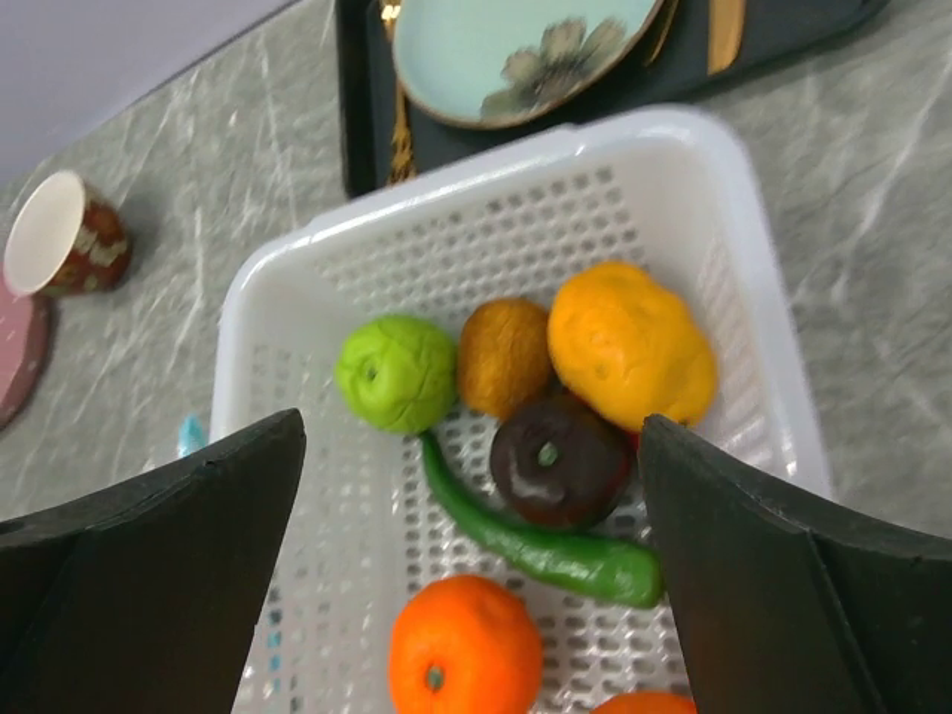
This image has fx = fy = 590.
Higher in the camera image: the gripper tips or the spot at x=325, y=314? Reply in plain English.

The spot at x=325, y=314 is higher in the camera image.

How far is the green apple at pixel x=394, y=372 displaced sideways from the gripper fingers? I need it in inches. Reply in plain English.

Measured sideways from the fingers, the position of the green apple at pixel x=394, y=372 is 1.7 inches to the left.

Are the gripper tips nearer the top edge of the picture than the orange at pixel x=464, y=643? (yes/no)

Yes.

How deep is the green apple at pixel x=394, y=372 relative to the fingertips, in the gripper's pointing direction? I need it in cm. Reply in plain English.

Counting only the direction the gripper points, the green apple at pixel x=394, y=372 is ahead of the jaw tips by 10.2 centimeters.

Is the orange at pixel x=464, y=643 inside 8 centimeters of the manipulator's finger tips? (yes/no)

no

